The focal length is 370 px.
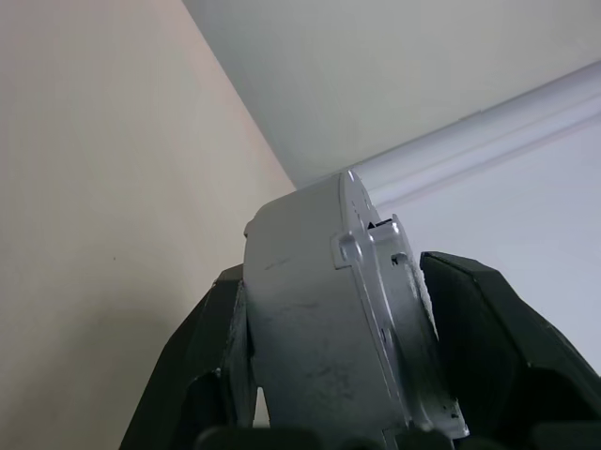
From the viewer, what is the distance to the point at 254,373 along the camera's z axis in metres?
0.08

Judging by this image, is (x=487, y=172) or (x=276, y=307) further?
(x=487, y=172)

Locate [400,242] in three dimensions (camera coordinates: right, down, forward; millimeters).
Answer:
(25, 3, 92)

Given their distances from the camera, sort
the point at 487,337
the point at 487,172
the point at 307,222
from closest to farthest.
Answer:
the point at 487,337
the point at 307,222
the point at 487,172

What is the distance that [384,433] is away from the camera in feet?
0.23

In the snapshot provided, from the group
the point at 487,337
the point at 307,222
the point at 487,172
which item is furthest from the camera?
the point at 487,172

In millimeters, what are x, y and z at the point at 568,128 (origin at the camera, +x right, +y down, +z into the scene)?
(577, -219, 800)

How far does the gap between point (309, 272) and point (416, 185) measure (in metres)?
0.85

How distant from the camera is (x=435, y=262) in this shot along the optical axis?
0.303 feet

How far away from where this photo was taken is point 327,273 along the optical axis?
3.04 inches

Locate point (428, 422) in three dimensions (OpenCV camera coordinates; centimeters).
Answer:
(2.9, 4.3, 8.4)

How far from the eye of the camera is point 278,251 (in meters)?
0.09

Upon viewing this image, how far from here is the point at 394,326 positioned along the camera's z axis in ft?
0.28

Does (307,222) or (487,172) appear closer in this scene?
(307,222)

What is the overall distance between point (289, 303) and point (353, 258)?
1.6 cm

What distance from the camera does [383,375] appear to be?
2.80 inches

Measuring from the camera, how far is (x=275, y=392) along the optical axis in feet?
0.26

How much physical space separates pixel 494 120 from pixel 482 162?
98mm

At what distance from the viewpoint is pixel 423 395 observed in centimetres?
8.2

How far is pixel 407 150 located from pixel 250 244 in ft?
2.77

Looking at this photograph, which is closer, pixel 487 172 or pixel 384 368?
pixel 384 368

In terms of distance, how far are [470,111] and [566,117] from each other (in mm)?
194
